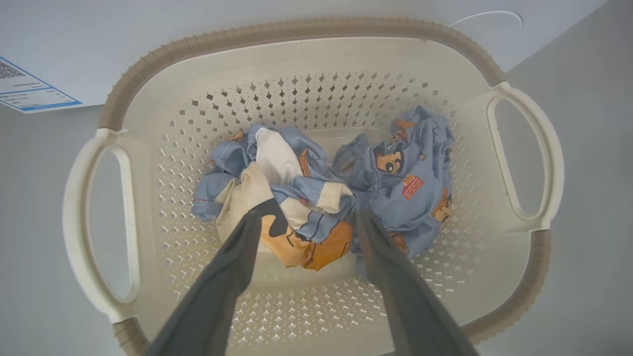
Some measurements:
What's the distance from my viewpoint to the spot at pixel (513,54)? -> 10.5 inches
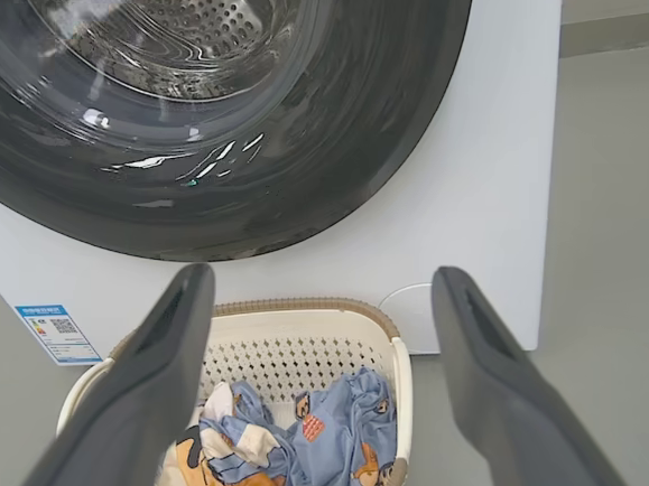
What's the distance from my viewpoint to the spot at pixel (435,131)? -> 16.4 inches
